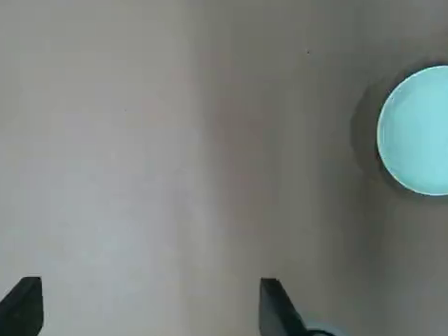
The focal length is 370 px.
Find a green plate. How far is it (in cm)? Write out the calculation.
Location: (429, 129)
Edges: (425, 69), (425, 194)
Span in pixels = 194 - 69 = 125 px
Physical span ≈ 19.4 cm
Depth = focal length · physical span / span in pixels = 370 · 19.4 / 125 = 57.4 cm
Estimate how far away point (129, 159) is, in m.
0.588
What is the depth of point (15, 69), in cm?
57.2
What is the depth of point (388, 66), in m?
0.573
